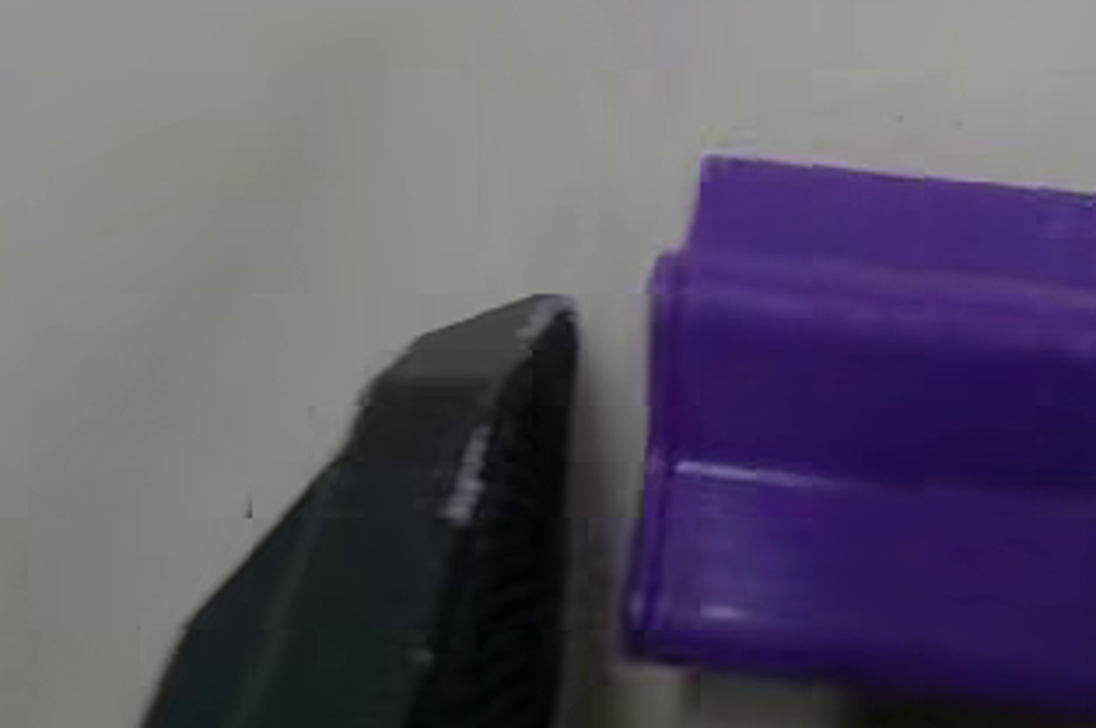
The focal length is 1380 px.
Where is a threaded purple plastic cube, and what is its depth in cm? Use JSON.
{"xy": [922, 379], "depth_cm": 8.0}
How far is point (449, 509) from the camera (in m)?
0.068
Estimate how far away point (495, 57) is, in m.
0.121
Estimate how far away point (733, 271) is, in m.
0.081
